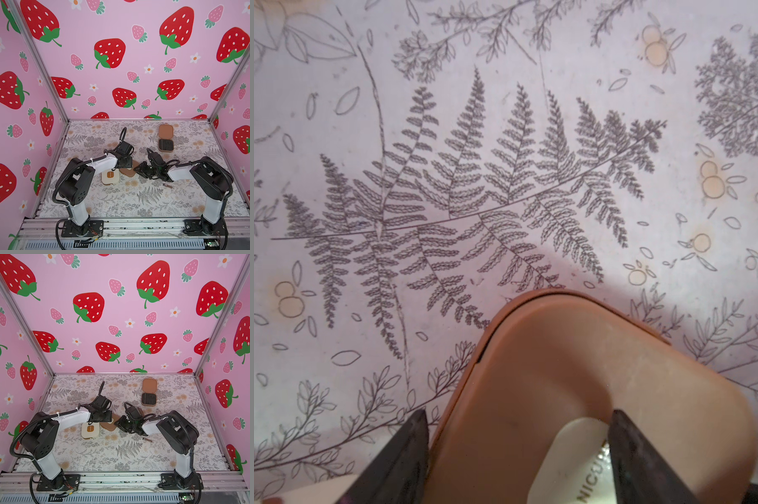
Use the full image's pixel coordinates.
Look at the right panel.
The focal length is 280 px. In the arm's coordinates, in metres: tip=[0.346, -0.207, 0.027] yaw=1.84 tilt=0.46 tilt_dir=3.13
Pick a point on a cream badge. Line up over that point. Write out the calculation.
Cream badge: pixel (578, 441)
Spot straight below the gripper: (517, 394)
Error right in the image ≈ 0.015 m
Error up in the image ≈ -0.001 m
Image right, in the arm's axes = (cos(yaw), sin(yaw)) = (cos(1.84), sin(1.84)) = (-0.266, 0.964)
Image up, in the arm's axes = (-sin(yaw), cos(yaw)) = (-0.964, -0.266)
Move = error right · image right + error up · image up = 0.015 · (-0.266, 0.964) + (-0.001) · (-0.964, -0.266) = (-0.003, 0.015) m
New position = tip + move = (0.346, -0.207) + (-0.003, 0.015) = (0.343, -0.192) m
Distance to move = √((-0.003)² + 0.015²) = 0.015 m
Already lined up (within 0.02 m)? 0.015 < 0.02, so yes
